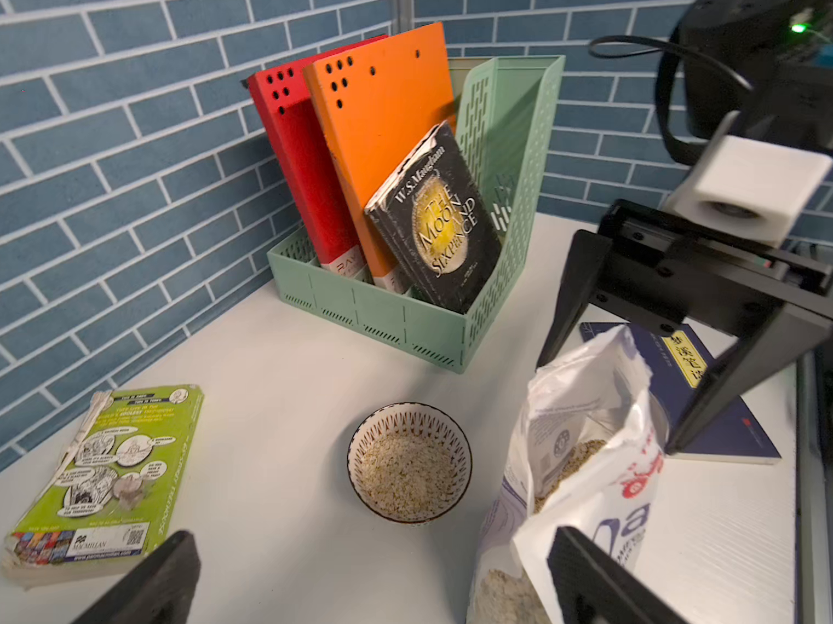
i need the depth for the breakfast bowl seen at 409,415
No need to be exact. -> 0.38 meters
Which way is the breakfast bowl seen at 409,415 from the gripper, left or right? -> right
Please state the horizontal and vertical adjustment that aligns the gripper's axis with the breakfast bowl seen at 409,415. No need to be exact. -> right by 0.04 meters and down by 0.16 meters
